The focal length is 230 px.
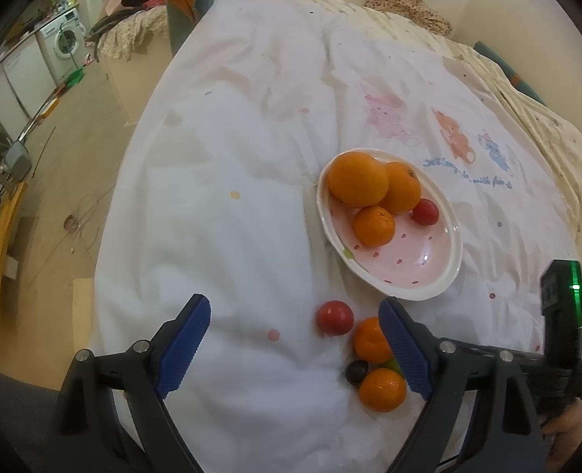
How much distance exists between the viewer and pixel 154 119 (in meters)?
0.25

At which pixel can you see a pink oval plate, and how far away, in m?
[425,265], 0.242 m

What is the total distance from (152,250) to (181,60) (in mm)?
297

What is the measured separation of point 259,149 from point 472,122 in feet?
1.78

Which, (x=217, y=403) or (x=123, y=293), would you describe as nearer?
(x=217, y=403)

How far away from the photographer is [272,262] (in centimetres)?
20.0

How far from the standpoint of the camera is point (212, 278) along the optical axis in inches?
7.10

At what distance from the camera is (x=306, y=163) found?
0.26 metres

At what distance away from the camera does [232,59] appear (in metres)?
0.29

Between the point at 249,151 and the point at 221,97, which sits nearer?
the point at 249,151

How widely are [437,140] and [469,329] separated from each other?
1.001ft

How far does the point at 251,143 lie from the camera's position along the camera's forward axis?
0.25m

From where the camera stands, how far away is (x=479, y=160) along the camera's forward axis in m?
0.34

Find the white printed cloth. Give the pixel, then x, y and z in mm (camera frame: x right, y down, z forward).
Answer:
(235, 219), at (-48, -15, 201)

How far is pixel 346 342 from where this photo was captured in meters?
0.19

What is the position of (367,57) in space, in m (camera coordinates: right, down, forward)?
(0.178, -0.420, 0.409)

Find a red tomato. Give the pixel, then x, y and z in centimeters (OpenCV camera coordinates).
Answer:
(425, 211), at (16.5, -3.0, 25.4)

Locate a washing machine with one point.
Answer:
[65, 44]

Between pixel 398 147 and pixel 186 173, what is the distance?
0.973 feet

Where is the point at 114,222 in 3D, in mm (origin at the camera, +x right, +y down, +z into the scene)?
(-202, -15, 212)

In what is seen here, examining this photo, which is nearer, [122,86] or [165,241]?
[165,241]
